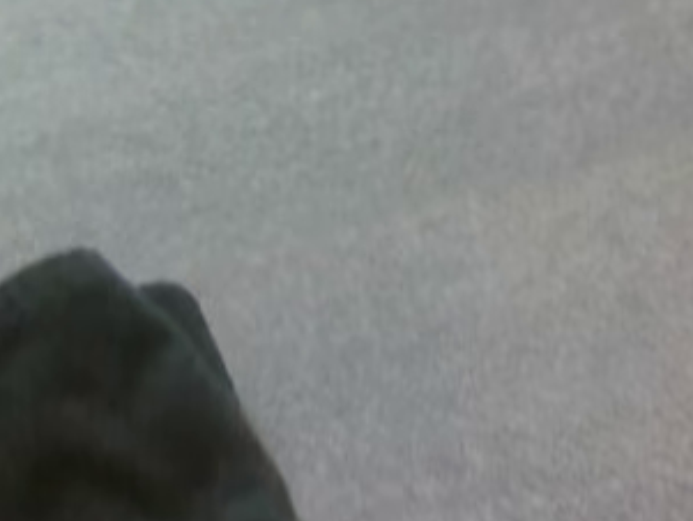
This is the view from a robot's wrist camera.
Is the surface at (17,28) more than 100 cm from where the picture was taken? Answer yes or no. No
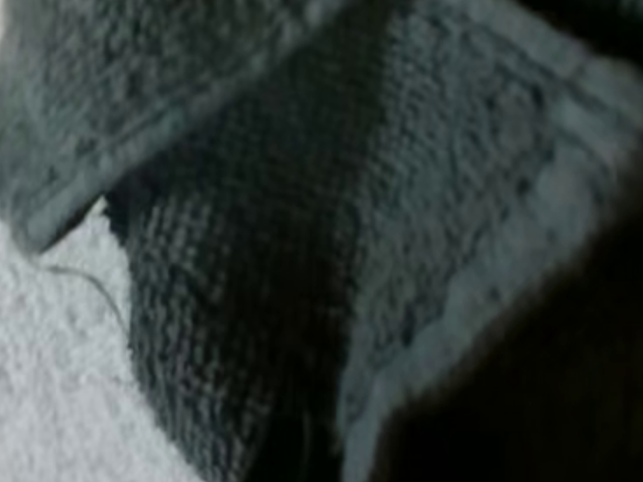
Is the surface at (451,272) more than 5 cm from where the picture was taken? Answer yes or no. Yes
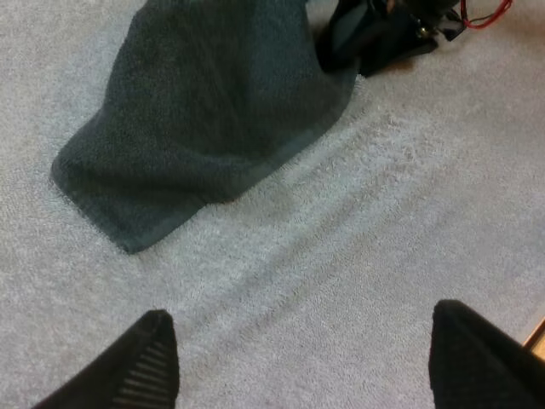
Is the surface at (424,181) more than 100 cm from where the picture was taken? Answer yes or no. No
